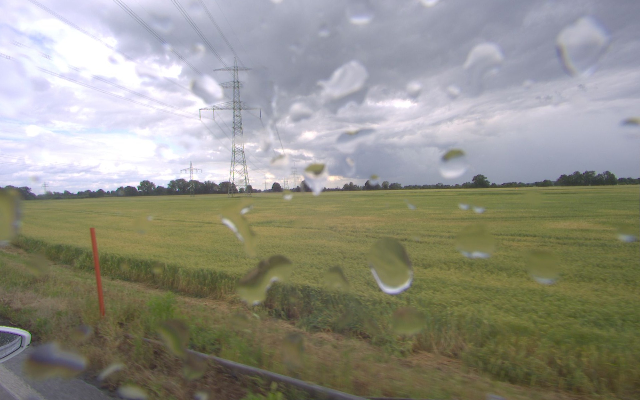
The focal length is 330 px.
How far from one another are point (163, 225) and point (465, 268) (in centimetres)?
2291

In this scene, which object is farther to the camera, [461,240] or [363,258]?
[461,240]

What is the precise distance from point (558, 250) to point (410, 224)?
10.5 meters

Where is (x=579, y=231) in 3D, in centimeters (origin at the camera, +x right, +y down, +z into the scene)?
(1405, 130, 1775)

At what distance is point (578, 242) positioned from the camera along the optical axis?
1440 centimetres

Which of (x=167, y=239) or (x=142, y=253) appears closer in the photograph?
(x=142, y=253)

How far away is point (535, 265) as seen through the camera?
32.7 ft

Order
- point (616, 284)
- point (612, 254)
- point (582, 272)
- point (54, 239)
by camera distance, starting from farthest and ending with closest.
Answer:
point (54, 239), point (612, 254), point (582, 272), point (616, 284)

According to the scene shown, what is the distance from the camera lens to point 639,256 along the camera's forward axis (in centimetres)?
1145

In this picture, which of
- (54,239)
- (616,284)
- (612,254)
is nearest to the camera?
(616,284)

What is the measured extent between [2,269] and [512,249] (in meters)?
16.0

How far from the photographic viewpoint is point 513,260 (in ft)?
35.8

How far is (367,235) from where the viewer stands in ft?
59.7

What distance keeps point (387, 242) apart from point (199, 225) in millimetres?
17288

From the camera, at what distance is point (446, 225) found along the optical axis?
72.1 feet

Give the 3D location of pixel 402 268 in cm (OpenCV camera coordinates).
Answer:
(257, 187, 1025)

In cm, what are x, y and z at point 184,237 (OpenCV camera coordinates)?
(-756, 167, 1813)

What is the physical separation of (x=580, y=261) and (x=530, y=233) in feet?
22.6

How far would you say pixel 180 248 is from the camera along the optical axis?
1380cm

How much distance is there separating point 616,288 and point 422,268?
4586mm

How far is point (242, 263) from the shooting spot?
413 inches

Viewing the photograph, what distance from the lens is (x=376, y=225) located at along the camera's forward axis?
2310cm

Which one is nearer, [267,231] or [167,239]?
[167,239]
